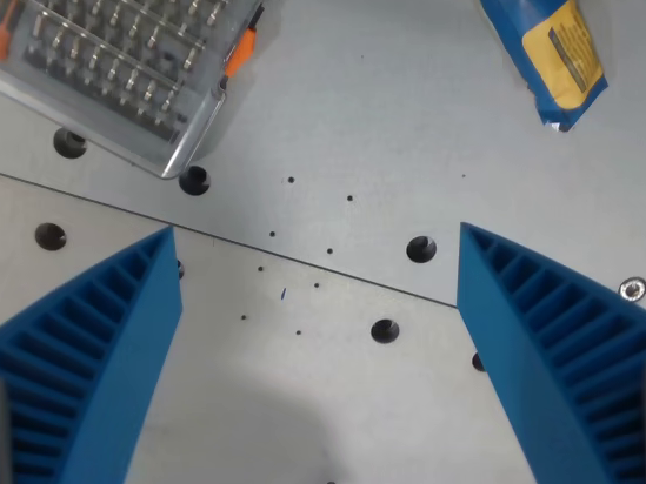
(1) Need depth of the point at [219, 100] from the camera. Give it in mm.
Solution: I'd say 376 mm.
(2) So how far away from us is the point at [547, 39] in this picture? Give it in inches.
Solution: 14 in from the camera.
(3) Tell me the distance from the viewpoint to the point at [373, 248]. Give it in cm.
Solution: 43 cm from the camera.
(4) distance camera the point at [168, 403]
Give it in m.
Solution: The depth is 0.47 m.
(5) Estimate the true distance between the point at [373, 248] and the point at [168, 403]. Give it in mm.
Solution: My estimate is 175 mm.
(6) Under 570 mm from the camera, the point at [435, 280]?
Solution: yes
